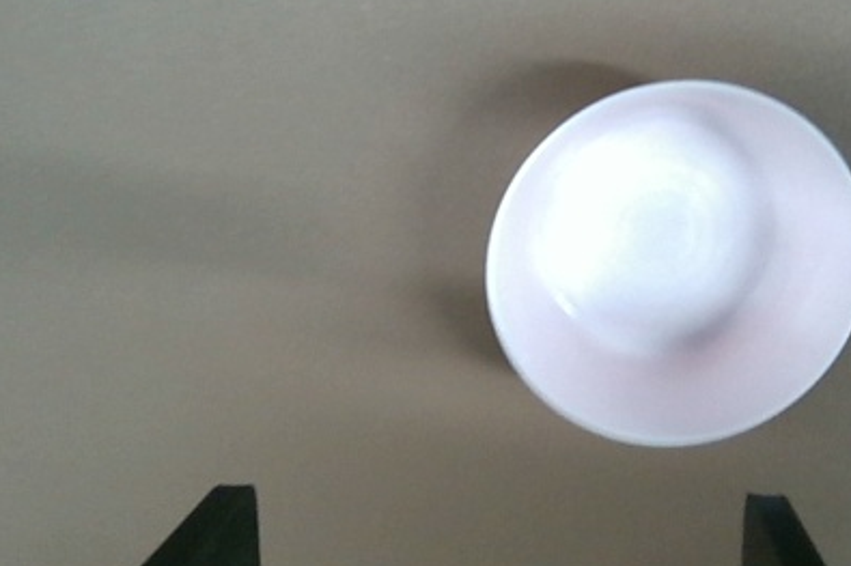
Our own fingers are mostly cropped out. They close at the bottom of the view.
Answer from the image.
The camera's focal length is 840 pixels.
Question: How far away along the pointing direction is the pink bowl near (677, 261) from the gripper fingertips? Tell me briefly.
Answer: Close to 0.138 m.

Question: distance left right from fingers to the pink bowl near (677, 261)? Tell me briefly.
Answer: 0.054 m to the right.

Question: wrist view, fingers at the pink bowl near (677, 261), up or down? Answer in a sentence.
Answer: Move the hand up.

